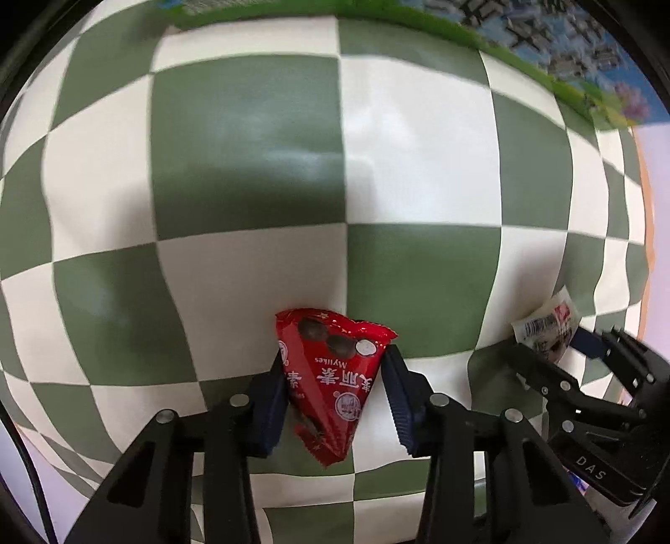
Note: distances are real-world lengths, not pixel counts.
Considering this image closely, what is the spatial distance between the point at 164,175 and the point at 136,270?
41 millimetres

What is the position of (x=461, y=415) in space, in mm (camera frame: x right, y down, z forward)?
(39, 42, 66)

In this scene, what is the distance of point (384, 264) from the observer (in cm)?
10.2

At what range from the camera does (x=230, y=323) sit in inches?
3.86

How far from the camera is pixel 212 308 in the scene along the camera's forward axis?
0.310ft

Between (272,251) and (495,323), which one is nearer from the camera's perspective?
(272,251)

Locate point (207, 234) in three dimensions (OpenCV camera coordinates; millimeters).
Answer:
(-47, -18, 85)

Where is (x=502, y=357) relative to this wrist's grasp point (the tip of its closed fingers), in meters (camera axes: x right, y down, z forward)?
(0.107, 0.013, 0.005)

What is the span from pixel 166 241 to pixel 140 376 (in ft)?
0.246

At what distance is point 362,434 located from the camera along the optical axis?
12.7cm

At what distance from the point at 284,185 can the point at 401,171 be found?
0.143 feet

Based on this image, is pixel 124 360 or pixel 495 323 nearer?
pixel 124 360

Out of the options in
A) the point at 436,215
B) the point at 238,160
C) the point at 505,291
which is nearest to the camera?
the point at 238,160

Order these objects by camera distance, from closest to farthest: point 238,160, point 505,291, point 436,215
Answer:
1. point 238,160
2. point 436,215
3. point 505,291

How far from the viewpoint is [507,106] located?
3.35 inches

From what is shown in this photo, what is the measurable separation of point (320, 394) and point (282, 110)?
10.5 centimetres

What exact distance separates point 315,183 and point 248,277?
0.043 meters

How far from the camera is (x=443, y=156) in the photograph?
8.9 cm

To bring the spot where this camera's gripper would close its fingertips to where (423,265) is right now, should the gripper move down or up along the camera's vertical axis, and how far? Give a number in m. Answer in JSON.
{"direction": "up", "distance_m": 0.042}

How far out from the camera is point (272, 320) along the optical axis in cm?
10.1

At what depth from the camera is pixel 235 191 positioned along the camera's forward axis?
0.081 m

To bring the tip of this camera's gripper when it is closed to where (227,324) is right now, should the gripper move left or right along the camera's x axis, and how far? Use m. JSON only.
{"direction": "left", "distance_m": 0.045}

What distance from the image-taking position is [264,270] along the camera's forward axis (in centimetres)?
9.4

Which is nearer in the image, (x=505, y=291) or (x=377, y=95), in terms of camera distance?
(x=377, y=95)

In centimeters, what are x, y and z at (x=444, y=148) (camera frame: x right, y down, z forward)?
(4.4, -5.5, 8.8)

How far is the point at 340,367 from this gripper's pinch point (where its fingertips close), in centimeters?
3.7

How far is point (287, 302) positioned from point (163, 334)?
60 mm
